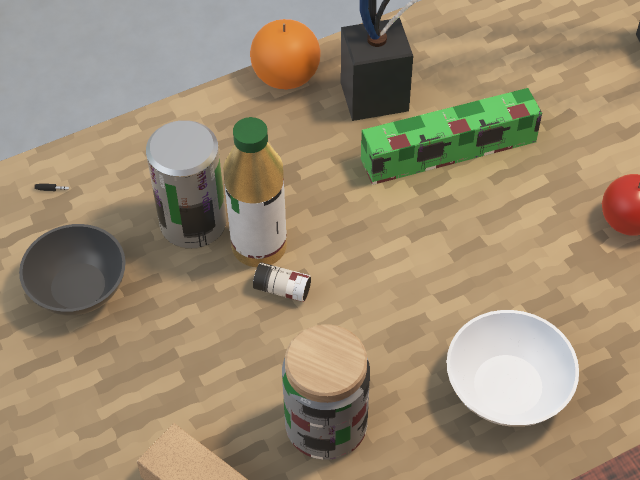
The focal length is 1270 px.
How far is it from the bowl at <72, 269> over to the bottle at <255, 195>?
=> 0.21 metres
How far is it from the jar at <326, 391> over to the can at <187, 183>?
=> 0.25 metres
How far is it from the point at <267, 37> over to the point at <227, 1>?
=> 1.10 metres
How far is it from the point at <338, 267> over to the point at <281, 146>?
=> 0.16 metres
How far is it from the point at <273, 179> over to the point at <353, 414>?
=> 0.22 metres
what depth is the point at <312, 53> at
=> 1.31 metres
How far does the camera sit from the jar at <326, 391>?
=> 1.01 metres
